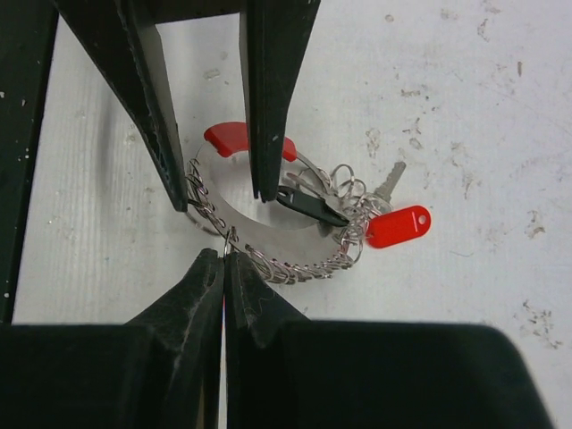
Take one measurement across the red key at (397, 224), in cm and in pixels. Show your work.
Physical span ≈ 2.2 cm
Edge pixels: (393, 211), (403, 242)
Span in the image = √((403 - 393)² + (242 - 211)²) = 33 px
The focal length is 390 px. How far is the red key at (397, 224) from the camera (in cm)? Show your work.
Distance from the camera = focal length × physical span / span in the image = 390 × 2.2 / 33 = 26.0 cm
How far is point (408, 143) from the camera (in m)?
0.278
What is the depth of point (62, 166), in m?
0.250
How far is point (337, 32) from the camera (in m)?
0.286
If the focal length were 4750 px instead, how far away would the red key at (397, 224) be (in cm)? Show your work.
Distance from the camera = focal length × physical span / span in the image = 4750 × 2.2 / 33 = 316.7 cm
